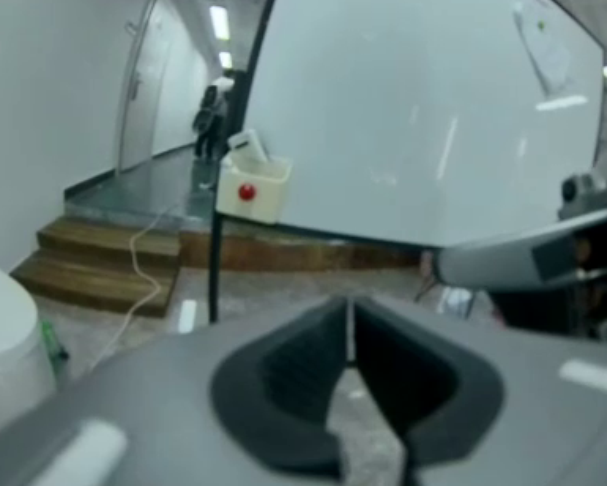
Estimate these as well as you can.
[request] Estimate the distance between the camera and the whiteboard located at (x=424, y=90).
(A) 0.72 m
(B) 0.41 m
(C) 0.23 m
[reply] (B) 0.41 m
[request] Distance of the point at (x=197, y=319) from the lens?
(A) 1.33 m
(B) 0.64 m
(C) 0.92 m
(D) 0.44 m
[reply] (A) 1.33 m
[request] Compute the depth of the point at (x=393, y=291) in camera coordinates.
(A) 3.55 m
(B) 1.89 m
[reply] (B) 1.89 m
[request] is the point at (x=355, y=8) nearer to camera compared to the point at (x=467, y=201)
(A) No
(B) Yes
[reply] (B) Yes
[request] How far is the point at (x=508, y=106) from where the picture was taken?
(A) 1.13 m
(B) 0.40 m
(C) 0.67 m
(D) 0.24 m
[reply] (B) 0.40 m
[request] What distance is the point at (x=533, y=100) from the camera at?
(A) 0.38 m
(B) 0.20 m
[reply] (A) 0.38 m
